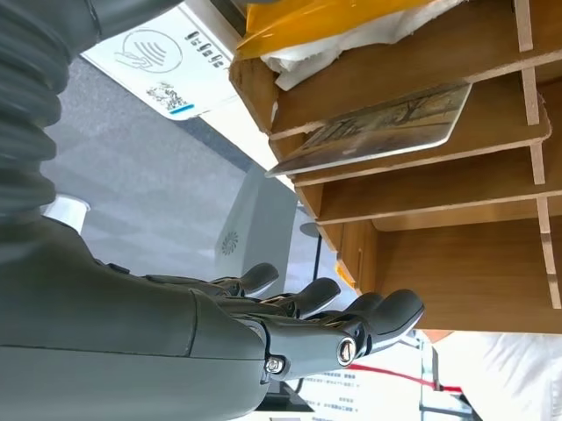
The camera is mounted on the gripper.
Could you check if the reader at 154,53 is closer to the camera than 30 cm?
yes

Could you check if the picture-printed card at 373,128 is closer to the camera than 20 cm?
yes

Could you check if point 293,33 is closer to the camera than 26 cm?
yes

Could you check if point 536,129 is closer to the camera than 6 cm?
no

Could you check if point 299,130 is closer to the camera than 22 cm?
yes

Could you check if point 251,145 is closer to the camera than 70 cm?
yes

